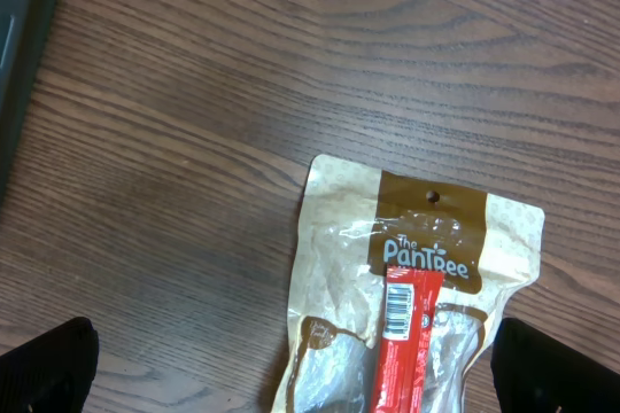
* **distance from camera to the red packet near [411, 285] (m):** 0.213
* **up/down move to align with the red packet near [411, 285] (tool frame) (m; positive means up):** -0.062
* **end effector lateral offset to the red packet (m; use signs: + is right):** 0.071
